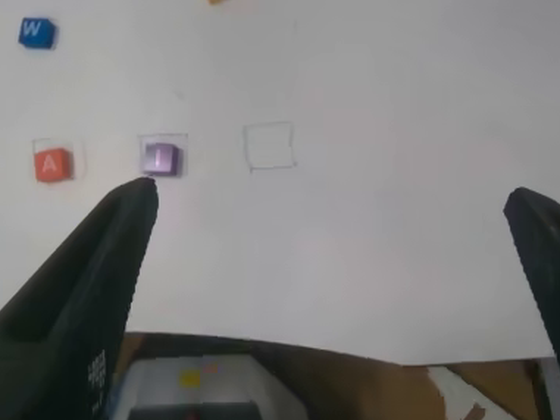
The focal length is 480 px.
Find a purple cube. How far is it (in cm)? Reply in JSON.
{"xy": [160, 154], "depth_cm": 48.7}
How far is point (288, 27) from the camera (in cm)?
50.0
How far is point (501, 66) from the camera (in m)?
0.47
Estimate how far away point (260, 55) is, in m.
0.50
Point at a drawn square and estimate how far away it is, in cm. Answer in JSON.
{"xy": [269, 135], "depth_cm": 48.5}
